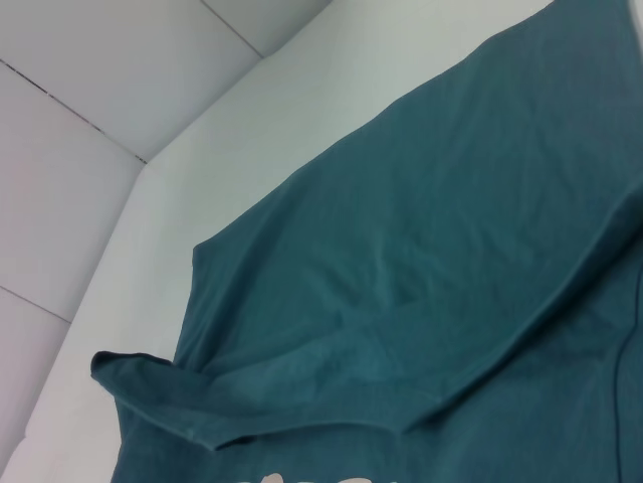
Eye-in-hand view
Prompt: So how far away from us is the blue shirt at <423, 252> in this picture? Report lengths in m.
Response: 0.436 m from the camera.

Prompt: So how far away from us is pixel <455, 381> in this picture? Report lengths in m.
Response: 0.346 m from the camera.

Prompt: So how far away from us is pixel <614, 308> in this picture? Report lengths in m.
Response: 0.302 m from the camera.

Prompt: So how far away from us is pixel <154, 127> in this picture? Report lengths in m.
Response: 1.214 m from the camera.

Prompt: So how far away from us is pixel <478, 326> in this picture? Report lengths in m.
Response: 0.356 m from the camera.

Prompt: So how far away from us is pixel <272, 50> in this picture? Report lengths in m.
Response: 1.023 m from the camera.

